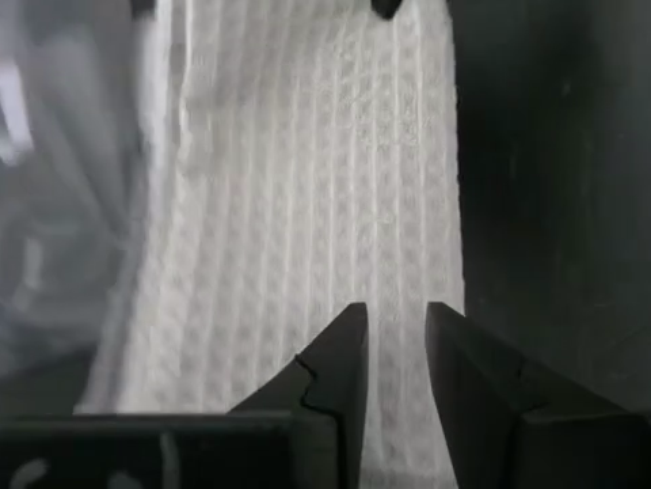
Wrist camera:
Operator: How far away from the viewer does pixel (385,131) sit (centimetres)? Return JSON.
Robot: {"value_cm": 12.8}
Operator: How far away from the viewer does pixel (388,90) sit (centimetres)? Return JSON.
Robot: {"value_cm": 13.1}
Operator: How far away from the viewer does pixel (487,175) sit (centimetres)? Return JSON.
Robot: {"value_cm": 16.2}
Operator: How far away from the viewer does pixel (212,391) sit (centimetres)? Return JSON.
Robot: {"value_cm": 11.8}
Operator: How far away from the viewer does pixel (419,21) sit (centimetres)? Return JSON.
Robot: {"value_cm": 13.1}
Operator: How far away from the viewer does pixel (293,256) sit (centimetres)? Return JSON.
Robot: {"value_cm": 12.6}
